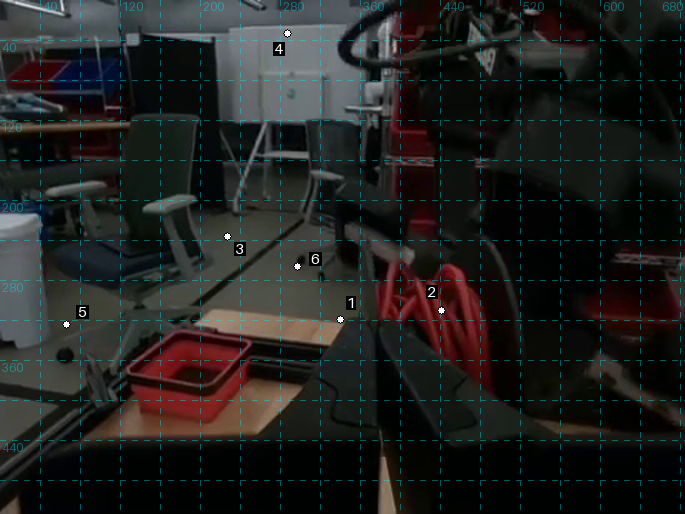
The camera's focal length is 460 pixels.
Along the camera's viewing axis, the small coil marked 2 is 0.19m out.
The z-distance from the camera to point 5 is 2.39m.
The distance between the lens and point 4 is 4.41m.
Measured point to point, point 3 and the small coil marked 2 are 3.87m apart.
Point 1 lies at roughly 2.46m from the camera.
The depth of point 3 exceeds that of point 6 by 0.67m.
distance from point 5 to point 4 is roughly 3.33m
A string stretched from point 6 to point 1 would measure 0.88m.
